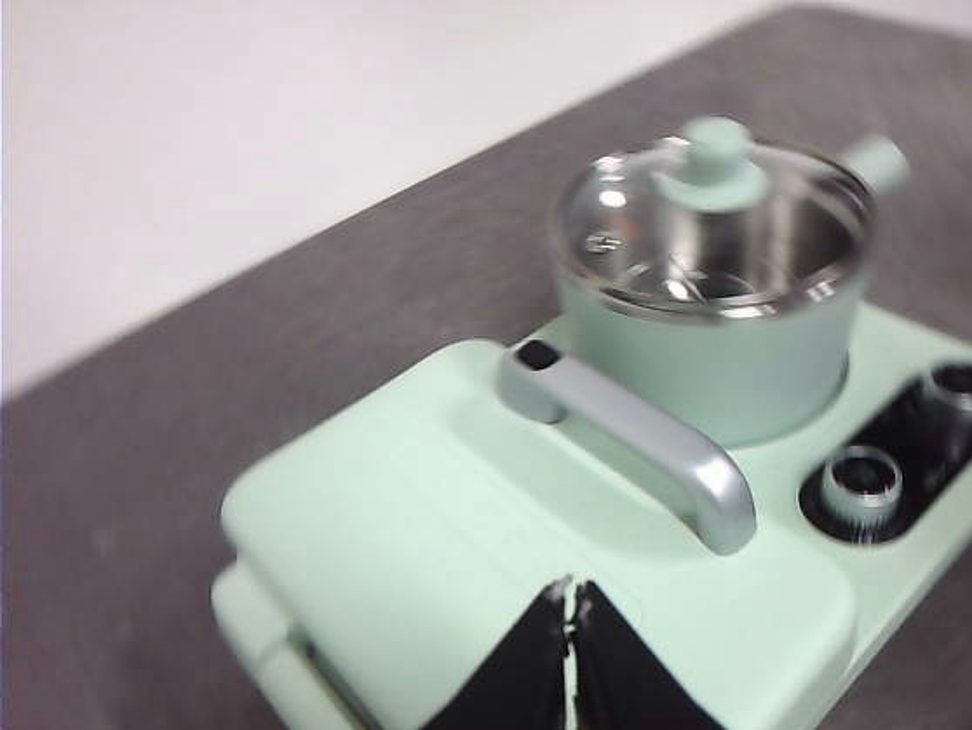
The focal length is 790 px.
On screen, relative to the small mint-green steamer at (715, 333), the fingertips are lower.
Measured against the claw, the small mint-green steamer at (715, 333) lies right.
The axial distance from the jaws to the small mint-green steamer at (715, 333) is 0.23 m.
